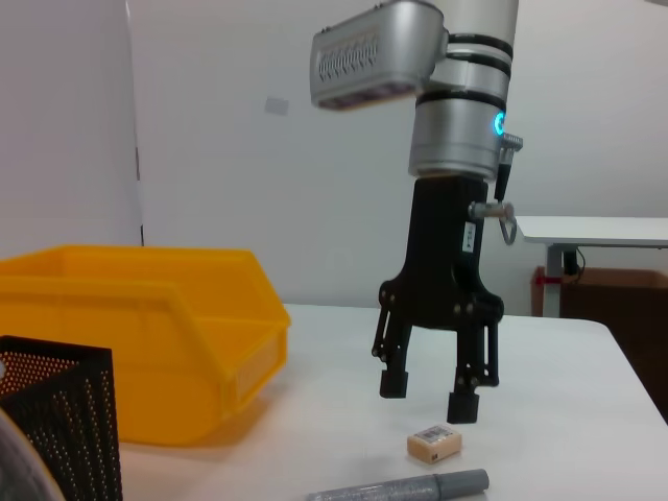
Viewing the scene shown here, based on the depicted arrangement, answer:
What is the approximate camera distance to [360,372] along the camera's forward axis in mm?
597

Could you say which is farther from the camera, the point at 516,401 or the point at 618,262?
the point at 618,262

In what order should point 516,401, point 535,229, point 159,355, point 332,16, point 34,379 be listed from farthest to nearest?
point 535,229
point 332,16
point 516,401
point 159,355
point 34,379

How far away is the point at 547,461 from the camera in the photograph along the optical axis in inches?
16.82

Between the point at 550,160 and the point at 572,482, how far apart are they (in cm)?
244.8

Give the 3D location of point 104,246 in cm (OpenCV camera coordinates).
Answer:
(-19.7, -0.6, 56.7)

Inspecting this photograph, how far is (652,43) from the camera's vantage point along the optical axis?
8.223ft

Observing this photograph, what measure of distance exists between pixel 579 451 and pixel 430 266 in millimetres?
180

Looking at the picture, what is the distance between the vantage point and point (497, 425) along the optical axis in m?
0.480

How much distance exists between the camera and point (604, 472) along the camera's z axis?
41.2cm

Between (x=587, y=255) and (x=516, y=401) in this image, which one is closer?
(x=516, y=401)

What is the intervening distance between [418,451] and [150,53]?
647 millimetres

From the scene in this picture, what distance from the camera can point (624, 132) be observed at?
8.491ft

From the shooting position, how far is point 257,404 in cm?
52.7

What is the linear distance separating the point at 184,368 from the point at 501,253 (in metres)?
2.494

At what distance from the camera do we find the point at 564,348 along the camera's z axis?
653mm

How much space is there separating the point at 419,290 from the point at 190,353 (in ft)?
0.521

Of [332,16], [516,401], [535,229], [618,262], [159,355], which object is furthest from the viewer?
[618,262]

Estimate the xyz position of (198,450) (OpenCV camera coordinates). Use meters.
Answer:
(-0.090, 0.139, 0.451)

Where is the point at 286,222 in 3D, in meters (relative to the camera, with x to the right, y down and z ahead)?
(-0.055, -0.041, 0.855)

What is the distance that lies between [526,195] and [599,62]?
59.0cm

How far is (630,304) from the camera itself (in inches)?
87.23
